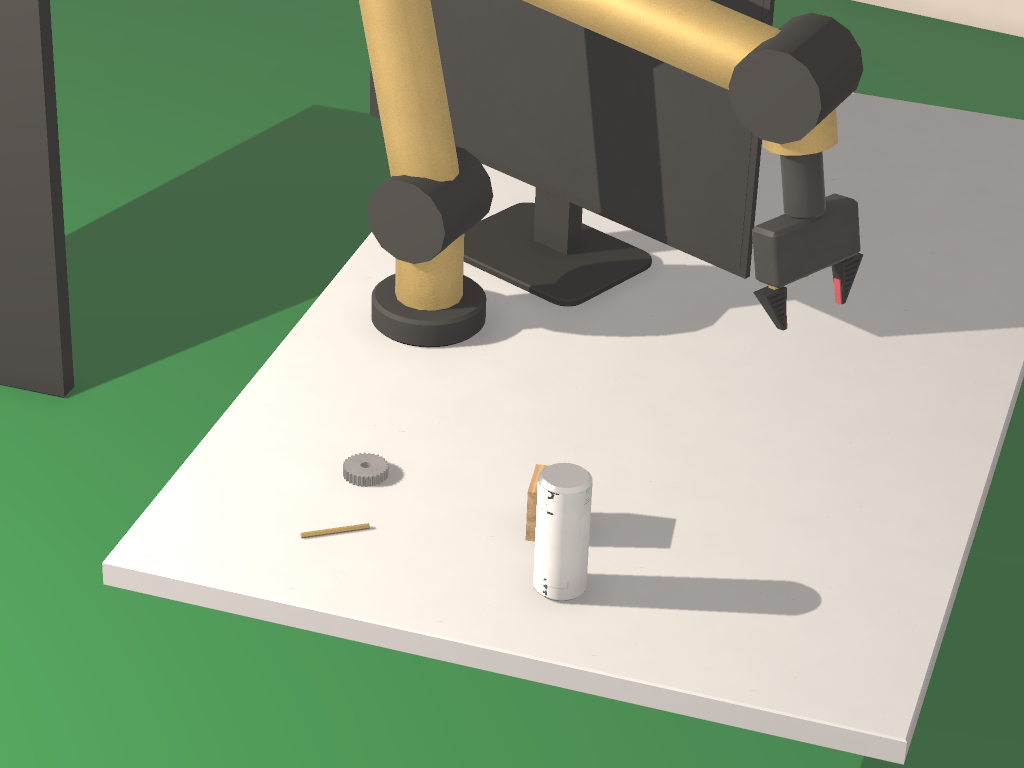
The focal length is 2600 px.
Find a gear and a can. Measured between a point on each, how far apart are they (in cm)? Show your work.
Gear: pixel (365, 469), depth ≈ 274.6 cm
Can: pixel (562, 531), depth ≈ 252.7 cm
Offset in the image plane ≈ 21.0 cm
Depth offset = 274.6 - 252.7 = 21.9 cm
Distance = √(offset in the image plane² + depth offset²) = √(21.0² + 21.9²) = 30.3 cm
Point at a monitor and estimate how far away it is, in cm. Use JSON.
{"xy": [592, 148], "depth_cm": 306.2}
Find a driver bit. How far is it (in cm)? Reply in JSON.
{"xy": [335, 530], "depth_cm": 266.1}
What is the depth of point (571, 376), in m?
2.947
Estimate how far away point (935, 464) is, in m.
2.813
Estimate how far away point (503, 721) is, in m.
3.408
